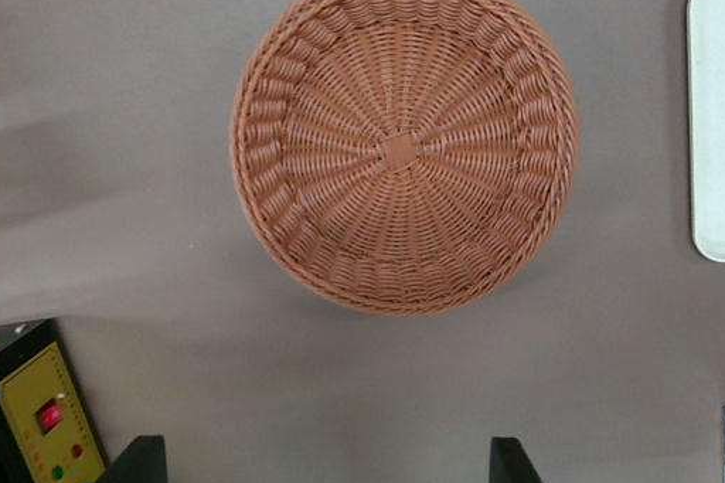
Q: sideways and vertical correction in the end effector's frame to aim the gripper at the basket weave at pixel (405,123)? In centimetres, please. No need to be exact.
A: right: 4 cm, then up: 13 cm
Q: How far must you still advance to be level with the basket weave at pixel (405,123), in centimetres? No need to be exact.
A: 36 cm
